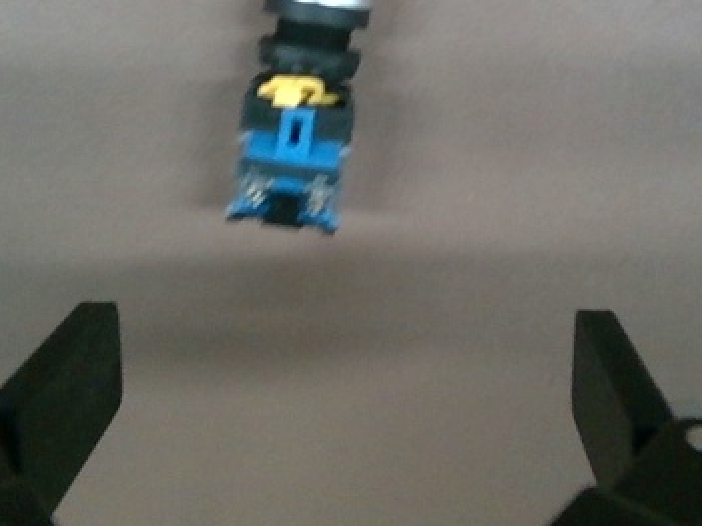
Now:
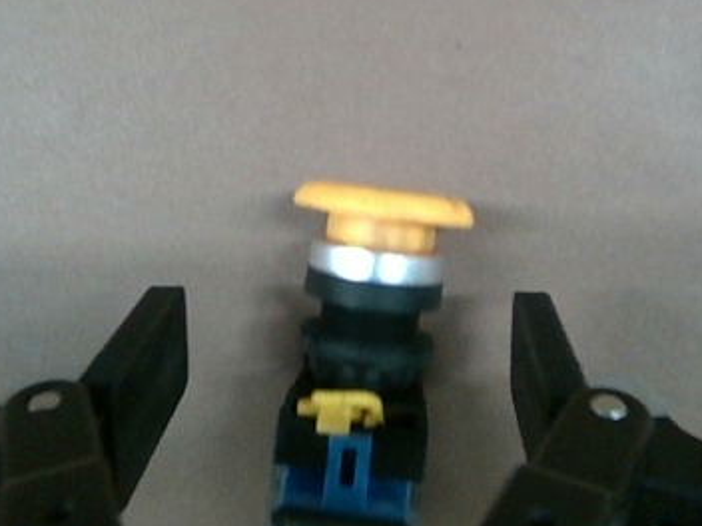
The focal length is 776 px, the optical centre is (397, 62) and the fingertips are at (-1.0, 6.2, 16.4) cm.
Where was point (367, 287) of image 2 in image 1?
[313, 7]
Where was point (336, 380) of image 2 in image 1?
[289, 71]
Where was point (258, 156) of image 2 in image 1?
out of view
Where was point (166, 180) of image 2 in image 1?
out of view
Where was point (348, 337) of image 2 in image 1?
[297, 43]
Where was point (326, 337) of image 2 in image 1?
[280, 43]
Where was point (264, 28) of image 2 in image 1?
out of view
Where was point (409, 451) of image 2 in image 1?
[341, 122]
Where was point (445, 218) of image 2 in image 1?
out of view
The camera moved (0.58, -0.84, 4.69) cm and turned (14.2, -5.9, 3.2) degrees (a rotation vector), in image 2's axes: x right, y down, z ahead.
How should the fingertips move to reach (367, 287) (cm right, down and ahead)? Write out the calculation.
In image 1: (313, 7)
Lens distortion: small
With the camera's turn undone = (313, 7) rotated by (-14.2, 5.9, -3.2) degrees = (395, 203)
Parallax in y = 203 - 287 = -84 px
Pixels from centre = 203 - 62 = 141 px
Depth = (focal length * move down - pixels from centre * move ahead) / parallax = (776 * (-0.84) - 141 * 4.69) / (-84) = (-651.84 - 661.29) / (-84) = -1313.13 / (-84) = 15.6 cm
Right of the camera = (x - centre x) * depth / focal length = (367 - 397) * 15.6 / 776 = -0.6 cm
Down from the camera = (y - centre y) * depth / focal length = (287 - 62) * 15.6 / 776 = 4.5 cm
From the fingertips = (right, down, depth) - fingertips = (-0.6, 4.5, 15.6) - (-1.0, 6.2, 16.4) = (0.4, -1.7, -0.8) cm
Would the fingertips close on that exact spot? maybe
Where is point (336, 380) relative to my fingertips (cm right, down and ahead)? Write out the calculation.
In image 1: (289, 71)
Lens distortion: small
With the camera's turn undone = (289, 71) rotated by (-14.2, 5.9, -3.2) degrees = (374, 271)
Parallax in y = 271 - 380 = -109 px
Pixels from centre = 271 - 62 = 209 px
Depth = (focal length * move down - pixels from centre * move ahead) / parallax = (776 * (-0.84) - 209 * 4.69) / (-109) = (-651.84 - 980.21) / (-109) = -1632.05 / (-109) = 15.0 cm
Right of the camera = (x - centre x) * depth / focal length = (336 - 397) * 15.0 / 776 = -1.2 cm
Down from the camera = (y - centre y) * depth / focal length = (380 - 62) * 15.0 / 776 = 6.1 cm
From the fingertips = (right, down, depth) - fingertips = (-1.2, 6.1, 15.0) - (-1.0, 6.2, 16.4) = (-0.2, -0.1, -1.4) cm
Would the fingertips close on that exact spot? yes
